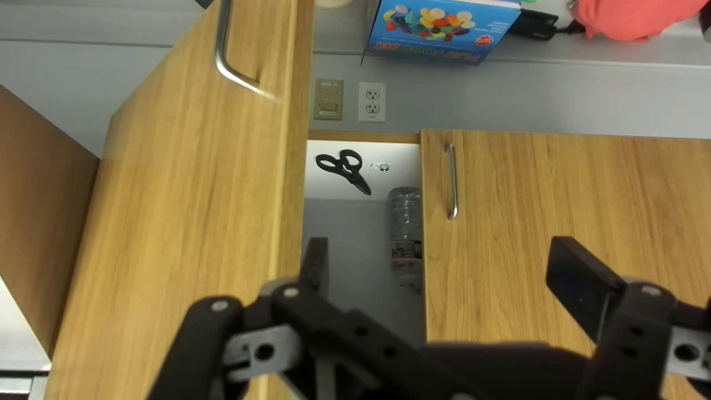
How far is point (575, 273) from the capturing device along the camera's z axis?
0.455ft

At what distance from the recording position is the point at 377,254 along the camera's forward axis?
0.82 metres

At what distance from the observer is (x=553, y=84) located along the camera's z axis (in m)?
1.05

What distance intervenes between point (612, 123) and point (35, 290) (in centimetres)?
119.6

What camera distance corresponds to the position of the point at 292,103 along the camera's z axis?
0.790 ft

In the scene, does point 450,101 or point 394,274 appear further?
point 450,101

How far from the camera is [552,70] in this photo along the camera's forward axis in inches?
41.68

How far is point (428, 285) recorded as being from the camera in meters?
0.53

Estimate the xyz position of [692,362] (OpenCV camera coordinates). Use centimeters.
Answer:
(9.3, 4.5, 11.3)

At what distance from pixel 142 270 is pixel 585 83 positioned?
43.64 inches

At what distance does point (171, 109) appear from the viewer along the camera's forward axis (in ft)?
1.29

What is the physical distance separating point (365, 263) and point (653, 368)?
745 millimetres

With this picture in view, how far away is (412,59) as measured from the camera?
0.99 m

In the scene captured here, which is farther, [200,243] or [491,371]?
[200,243]

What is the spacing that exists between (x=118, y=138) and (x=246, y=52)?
1.086 feet

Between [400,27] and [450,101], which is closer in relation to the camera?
[400,27]

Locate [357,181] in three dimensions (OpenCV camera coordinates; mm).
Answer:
(2, -35, 760)

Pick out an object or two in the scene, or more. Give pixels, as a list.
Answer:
- clear bottle (405, 222)
